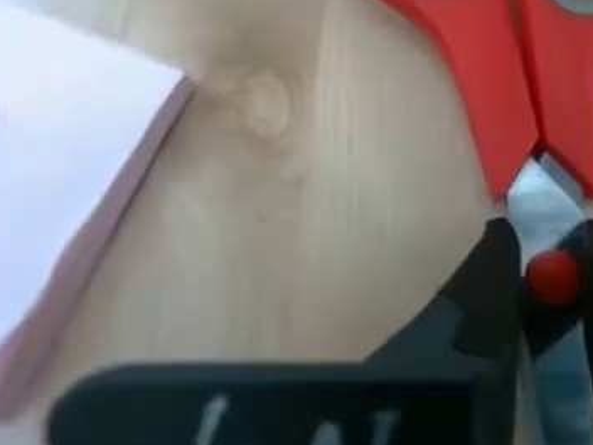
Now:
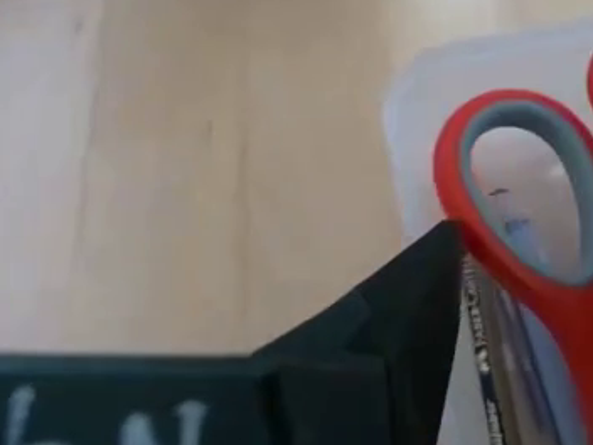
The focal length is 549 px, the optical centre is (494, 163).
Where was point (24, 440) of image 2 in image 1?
on the gripper
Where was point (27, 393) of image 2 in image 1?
on the gripper
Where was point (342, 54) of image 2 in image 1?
out of view
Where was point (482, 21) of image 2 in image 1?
out of view
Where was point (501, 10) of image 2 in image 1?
out of view
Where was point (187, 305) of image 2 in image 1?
out of view
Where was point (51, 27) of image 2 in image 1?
out of view
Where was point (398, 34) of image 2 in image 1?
out of view
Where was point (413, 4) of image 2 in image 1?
out of view
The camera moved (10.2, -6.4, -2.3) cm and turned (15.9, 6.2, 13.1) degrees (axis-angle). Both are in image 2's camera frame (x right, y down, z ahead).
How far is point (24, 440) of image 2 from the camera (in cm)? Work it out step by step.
Match in image 1: it moves with the camera, so can't triangulate
Estimated depth ≈ 3.5 cm
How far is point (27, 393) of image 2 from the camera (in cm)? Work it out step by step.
Match in image 1: it moves with the camera, so can't triangulate
Estimated depth ≈ 3.4 cm
